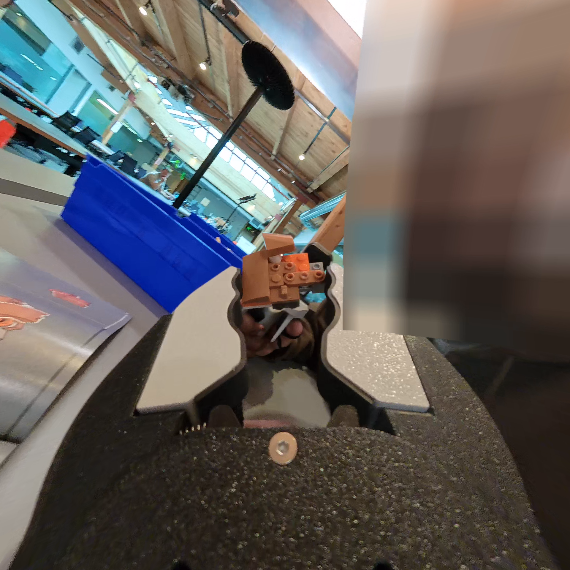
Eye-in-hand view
**How far back from the lens is pixel (210, 259)?**
297 millimetres

**Based on this photo, what's the distance between pixel (210, 259) and pixel (267, 82)?**
1742 millimetres

**does pixel (353, 347) sit further than 30 millimetres away from the lens**
yes

**Pixel (261, 416) to pixel (337, 12), how far?**
2861 millimetres

**Give the depth of pixel (4, 298) relative to the camera.**
121 millimetres

**what is distance of pixel (337, 12) to the camera**
1898 millimetres

**30 millimetres — is pixel (202, 407) closer than that to the camera?**
no

**Quick check: how far is pixel (353, 347) from pixel (4, 298)?**
171 millimetres

